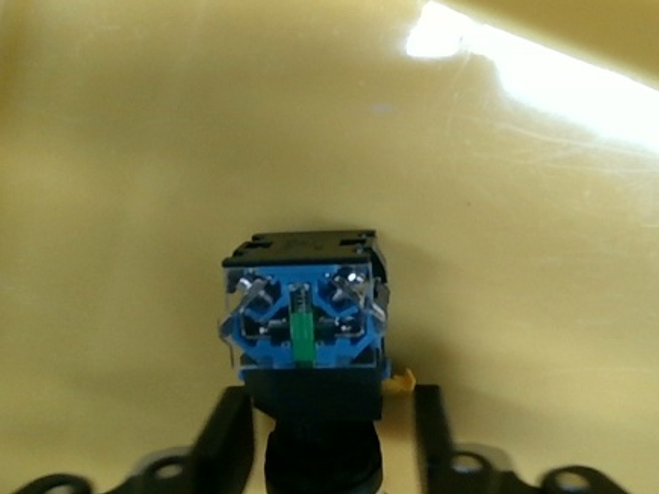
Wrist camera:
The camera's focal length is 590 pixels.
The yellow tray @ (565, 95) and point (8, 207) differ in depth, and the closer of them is the yellow tray @ (565, 95).
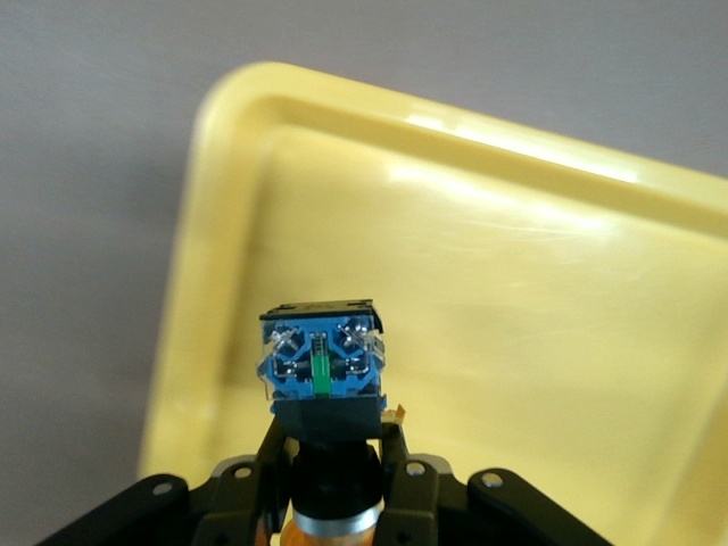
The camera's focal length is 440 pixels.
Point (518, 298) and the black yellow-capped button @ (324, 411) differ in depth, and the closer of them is the black yellow-capped button @ (324, 411).
